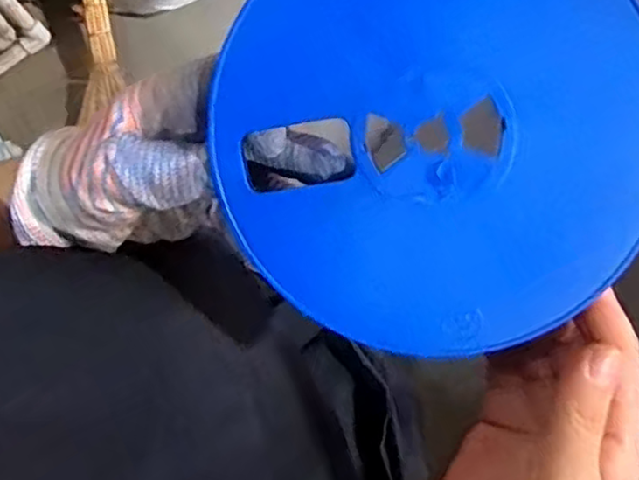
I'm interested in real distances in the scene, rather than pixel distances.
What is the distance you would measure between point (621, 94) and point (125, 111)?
200mm

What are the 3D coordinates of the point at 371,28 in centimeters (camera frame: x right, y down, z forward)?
(2.0, -8.3, 24.8)

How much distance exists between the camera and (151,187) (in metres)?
0.272

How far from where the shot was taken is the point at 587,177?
0.245 metres

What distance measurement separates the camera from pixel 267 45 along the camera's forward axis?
0.253 m

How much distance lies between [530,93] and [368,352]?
0.294 m

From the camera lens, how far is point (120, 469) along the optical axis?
0.836 ft

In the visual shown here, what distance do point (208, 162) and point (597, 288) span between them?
0.523 ft

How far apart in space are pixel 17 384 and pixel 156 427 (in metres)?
0.055

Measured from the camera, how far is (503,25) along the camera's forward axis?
0.238 m

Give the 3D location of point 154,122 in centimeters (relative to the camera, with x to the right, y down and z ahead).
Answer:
(-7.1, -5.2, 28.4)

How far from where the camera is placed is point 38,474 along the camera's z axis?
0.775 ft

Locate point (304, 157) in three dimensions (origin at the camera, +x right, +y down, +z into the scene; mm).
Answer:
(-6, -35, 273)

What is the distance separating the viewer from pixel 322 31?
251 millimetres

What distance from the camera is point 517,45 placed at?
23.8 cm

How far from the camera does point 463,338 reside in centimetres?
27.0
